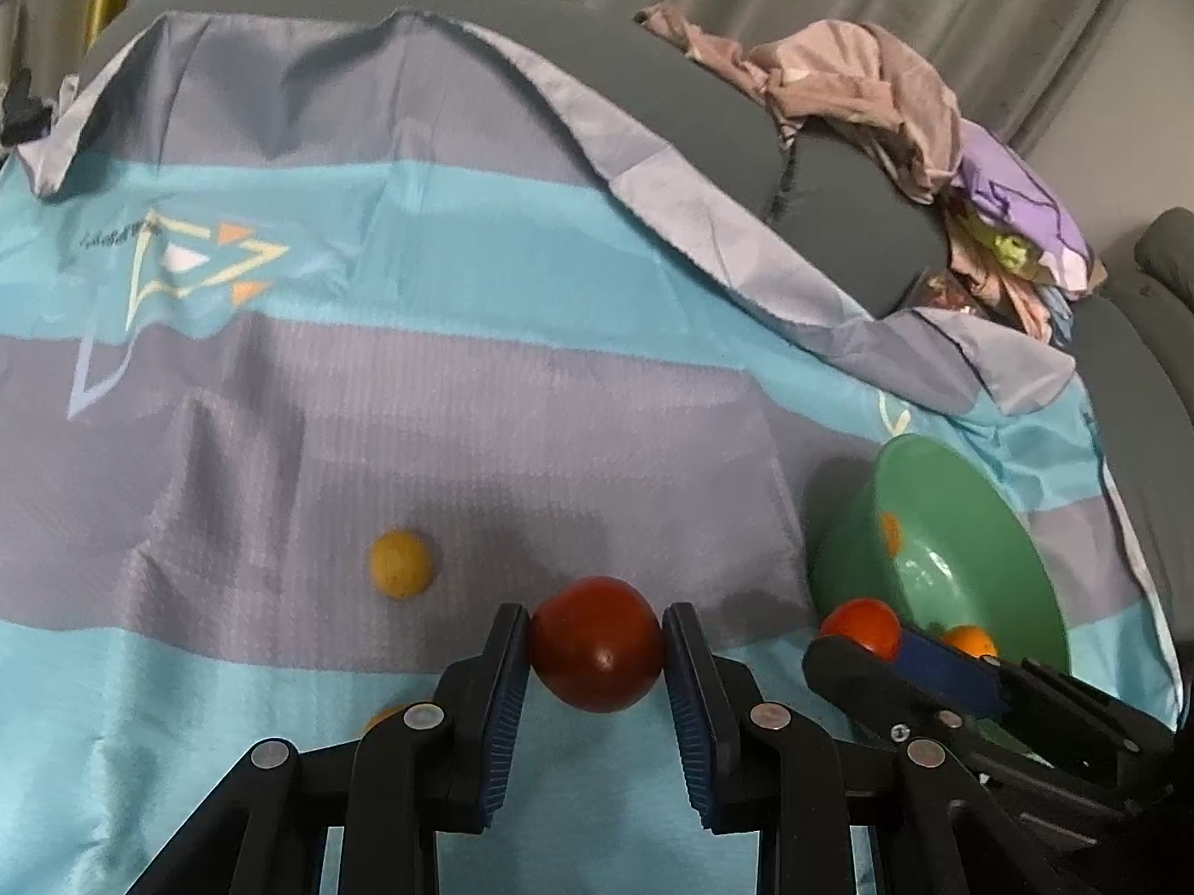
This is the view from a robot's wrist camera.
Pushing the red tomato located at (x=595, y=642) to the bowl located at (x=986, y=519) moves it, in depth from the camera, farther
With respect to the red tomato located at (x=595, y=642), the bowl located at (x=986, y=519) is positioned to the right in the frame.
